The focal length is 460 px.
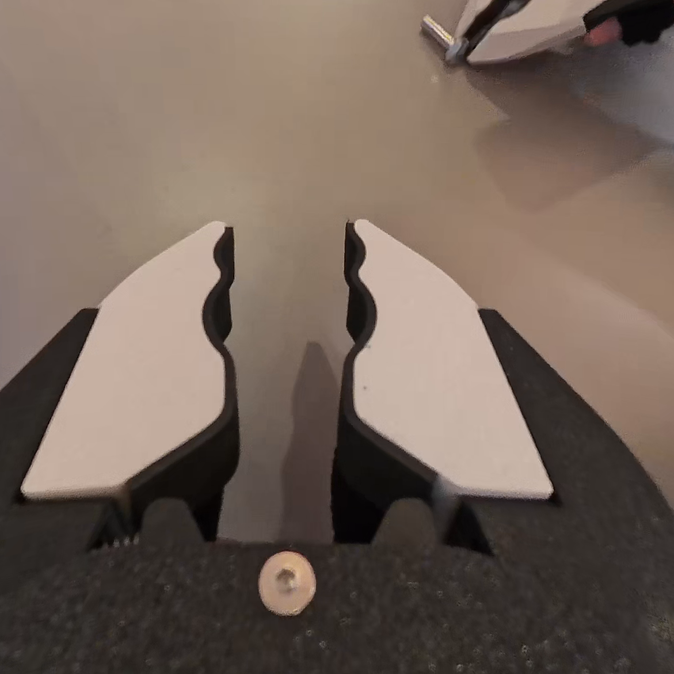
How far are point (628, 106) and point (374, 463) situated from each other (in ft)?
1.00

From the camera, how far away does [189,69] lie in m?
0.19

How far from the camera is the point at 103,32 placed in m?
0.19

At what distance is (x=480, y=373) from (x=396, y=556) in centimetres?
3.7

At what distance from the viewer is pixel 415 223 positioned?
0.691ft

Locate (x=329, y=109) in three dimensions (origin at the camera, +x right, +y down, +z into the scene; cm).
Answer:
(-0.4, -11.3, 21.2)

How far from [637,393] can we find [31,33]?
311 millimetres

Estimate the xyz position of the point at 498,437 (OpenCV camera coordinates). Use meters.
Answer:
(0.023, 0.014, 0.074)

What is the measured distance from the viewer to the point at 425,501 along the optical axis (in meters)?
0.07

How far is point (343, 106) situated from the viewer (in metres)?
0.21

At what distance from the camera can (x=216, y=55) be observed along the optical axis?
20.1 cm

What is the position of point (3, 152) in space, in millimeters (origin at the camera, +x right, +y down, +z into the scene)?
(-132, -73, 162)

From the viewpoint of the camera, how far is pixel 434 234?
21.2 centimetres

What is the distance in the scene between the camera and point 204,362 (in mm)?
81

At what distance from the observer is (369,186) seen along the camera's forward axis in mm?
208
